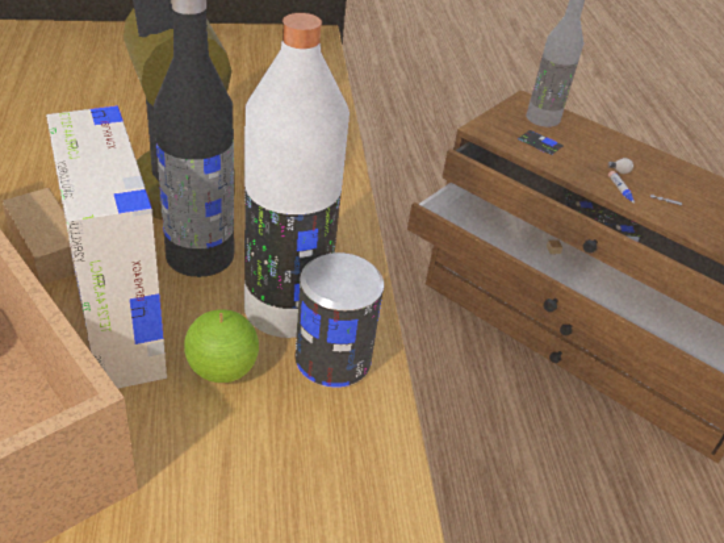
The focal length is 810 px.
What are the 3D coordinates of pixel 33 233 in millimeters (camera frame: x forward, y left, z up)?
(827, 345, 40)

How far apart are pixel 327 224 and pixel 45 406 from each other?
30.3 centimetres

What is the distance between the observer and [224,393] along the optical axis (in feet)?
2.444

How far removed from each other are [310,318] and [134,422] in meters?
0.183

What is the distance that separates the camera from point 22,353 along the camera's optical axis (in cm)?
75.1

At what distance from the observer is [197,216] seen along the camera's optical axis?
80.6 cm

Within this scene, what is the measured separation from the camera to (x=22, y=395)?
71.4 cm

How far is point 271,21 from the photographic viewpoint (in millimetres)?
1330

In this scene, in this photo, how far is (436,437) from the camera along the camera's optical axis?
1759mm

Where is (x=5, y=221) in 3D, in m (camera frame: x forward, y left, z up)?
(0.897, 0.407, 0.057)

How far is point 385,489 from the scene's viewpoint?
68.8 cm

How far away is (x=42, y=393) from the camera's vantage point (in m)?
0.718

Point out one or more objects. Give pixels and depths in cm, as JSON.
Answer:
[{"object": "can", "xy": [338, 318], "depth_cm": 70.0}, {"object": "bottle", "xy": [195, 146], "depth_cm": 75.2}]

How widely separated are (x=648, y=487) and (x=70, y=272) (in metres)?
1.335

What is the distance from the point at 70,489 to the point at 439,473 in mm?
1182
